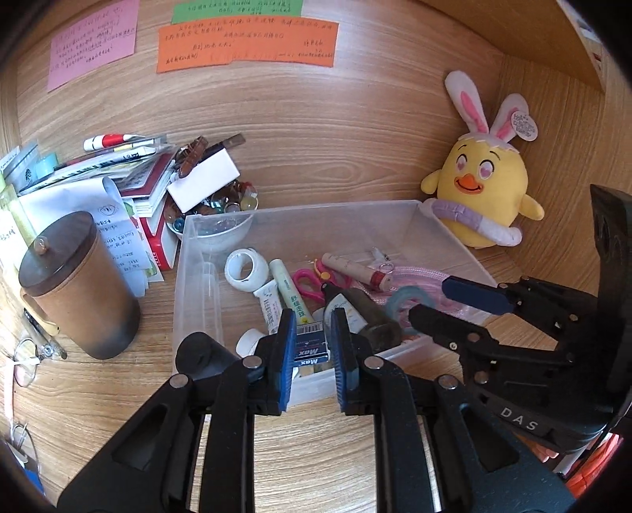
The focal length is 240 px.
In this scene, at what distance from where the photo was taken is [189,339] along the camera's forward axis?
107mm

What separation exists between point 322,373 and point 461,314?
12.0 cm

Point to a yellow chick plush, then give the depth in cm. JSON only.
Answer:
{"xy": [480, 189], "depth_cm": 26.8}

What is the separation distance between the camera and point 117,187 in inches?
5.78

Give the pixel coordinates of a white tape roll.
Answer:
(245, 269)

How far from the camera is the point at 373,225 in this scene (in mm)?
271

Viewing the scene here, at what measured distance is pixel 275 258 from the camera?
0.870 ft

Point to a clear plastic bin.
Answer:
(300, 215)

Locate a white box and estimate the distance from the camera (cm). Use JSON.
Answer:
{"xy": [203, 180], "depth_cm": 21.3}

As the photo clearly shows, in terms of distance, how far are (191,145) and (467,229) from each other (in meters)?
0.36

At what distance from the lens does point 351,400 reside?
65 millimetres

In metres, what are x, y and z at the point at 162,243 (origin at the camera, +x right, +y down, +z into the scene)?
(-0.157, -0.012, 0.212)

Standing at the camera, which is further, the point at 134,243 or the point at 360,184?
the point at 360,184

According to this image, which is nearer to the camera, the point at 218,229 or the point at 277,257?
the point at 218,229

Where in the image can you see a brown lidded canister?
(77,284)

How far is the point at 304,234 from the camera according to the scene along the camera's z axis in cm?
25.1

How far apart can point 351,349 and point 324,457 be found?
123 mm

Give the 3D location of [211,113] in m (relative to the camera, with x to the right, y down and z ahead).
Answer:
(-0.122, -0.166, 0.231)

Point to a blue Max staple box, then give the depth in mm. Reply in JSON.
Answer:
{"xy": [312, 349], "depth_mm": 150}

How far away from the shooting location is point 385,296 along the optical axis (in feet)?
0.65

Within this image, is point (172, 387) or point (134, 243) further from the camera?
point (134, 243)

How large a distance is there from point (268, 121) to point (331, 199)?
0.15 meters

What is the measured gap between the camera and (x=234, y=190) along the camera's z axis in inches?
10.35
